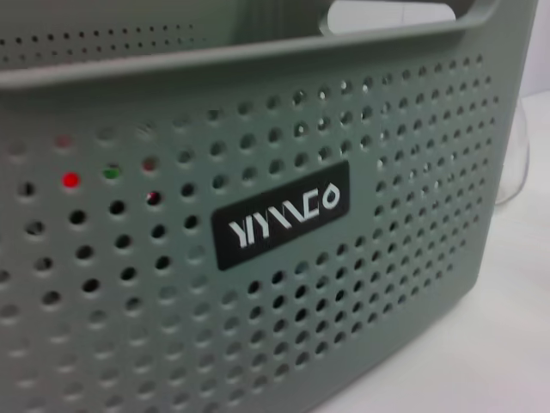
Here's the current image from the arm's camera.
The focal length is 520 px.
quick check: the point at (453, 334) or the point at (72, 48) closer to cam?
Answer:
Going with the point at (453, 334).
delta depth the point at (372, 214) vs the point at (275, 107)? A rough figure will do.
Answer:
2 inches, approximately.
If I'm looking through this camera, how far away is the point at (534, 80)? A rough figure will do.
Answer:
Estimated at 30 inches.
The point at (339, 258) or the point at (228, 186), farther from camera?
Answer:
My answer is the point at (339, 258).
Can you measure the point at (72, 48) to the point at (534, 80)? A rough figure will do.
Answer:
Somewhere around 26 inches.
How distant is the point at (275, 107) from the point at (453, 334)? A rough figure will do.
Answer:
Just about 7 inches.
